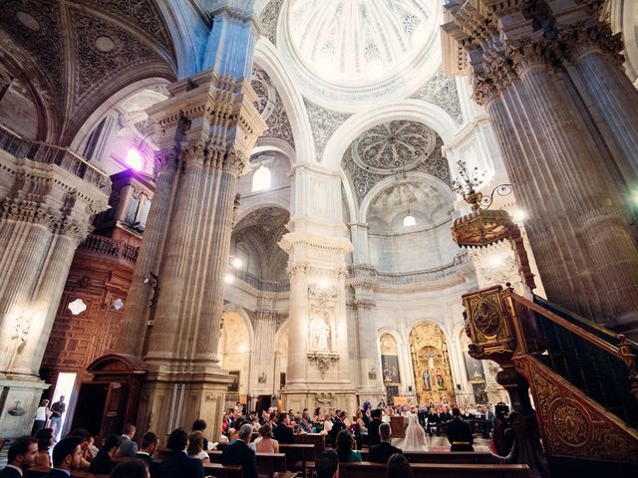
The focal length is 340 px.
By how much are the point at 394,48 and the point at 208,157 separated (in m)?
16.0

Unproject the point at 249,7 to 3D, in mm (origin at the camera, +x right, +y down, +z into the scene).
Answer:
(-2010, -6725, 9773)

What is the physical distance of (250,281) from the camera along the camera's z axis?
20797mm

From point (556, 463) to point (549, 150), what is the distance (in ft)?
13.0

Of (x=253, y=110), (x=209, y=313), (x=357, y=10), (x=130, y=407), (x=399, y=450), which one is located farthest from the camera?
(x=357, y=10)

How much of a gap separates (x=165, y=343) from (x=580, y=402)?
223 inches

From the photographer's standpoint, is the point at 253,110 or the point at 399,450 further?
the point at 253,110

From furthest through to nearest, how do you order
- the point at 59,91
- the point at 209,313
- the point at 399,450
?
the point at 59,91, the point at 209,313, the point at 399,450

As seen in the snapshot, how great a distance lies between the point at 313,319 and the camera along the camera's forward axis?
41.4ft

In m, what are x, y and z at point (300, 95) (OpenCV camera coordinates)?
(-0.87, -6.77, 15.83)

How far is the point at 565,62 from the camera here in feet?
17.7

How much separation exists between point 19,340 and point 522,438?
1132cm

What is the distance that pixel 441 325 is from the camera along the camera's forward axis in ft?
61.8

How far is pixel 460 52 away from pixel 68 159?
39.3 ft

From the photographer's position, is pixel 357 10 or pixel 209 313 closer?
pixel 209 313

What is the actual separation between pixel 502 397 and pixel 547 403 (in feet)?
35.4

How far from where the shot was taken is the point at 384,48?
19.1m

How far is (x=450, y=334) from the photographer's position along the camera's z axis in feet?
60.2

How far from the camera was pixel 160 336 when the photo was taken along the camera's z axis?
5.77m

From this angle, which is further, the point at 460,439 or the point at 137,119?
the point at 137,119

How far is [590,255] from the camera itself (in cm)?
426

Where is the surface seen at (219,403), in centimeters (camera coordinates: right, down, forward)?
(-171, 284, 580)

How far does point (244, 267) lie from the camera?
2081 centimetres
